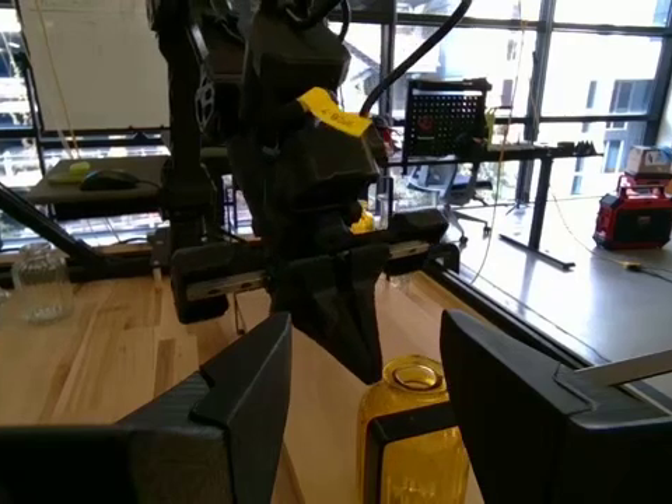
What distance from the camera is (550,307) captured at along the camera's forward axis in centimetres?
258.4

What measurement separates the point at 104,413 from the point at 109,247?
18.63 inches

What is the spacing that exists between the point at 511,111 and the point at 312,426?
400.3 centimetres

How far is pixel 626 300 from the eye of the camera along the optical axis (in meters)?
2.690

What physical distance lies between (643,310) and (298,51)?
290.3 cm

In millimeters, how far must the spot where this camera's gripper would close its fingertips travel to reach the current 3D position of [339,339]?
154

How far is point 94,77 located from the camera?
2915mm

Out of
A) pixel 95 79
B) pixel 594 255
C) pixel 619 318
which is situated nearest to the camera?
pixel 619 318

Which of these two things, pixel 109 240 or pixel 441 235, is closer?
pixel 441 235

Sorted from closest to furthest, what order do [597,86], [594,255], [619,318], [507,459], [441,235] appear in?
[507,459] < [441,235] < [619,318] < [594,255] < [597,86]

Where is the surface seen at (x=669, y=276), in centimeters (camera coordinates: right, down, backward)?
(220.3, 16.2, -302.4)

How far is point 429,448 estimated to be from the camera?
0.145m

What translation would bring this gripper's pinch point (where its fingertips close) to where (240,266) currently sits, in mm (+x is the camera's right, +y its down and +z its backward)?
(-64, -10, -153)

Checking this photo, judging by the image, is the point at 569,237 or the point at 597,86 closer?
the point at 569,237

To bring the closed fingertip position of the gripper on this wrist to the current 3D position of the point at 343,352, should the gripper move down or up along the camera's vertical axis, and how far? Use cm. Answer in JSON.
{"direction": "down", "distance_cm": 3.9}

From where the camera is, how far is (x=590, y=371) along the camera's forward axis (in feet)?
0.578

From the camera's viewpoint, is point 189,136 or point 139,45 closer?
point 189,136

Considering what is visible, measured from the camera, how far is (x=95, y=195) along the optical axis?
1023mm

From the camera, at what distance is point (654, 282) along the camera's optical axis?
2947 millimetres

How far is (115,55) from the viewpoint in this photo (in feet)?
9.528

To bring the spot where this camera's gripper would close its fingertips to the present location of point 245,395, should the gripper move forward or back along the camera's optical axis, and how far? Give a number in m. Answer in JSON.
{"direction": "back", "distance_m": 0.044}

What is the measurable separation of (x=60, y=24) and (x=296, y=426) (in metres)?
3.361

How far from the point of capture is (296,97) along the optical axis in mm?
278

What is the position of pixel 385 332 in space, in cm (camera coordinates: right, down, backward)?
(5.2, 8.4, -47.6)

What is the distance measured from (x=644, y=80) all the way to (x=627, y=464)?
5243mm

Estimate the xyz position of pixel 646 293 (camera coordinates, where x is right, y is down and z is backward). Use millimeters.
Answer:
(1881, 251, -2780)

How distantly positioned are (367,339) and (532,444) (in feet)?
0.639
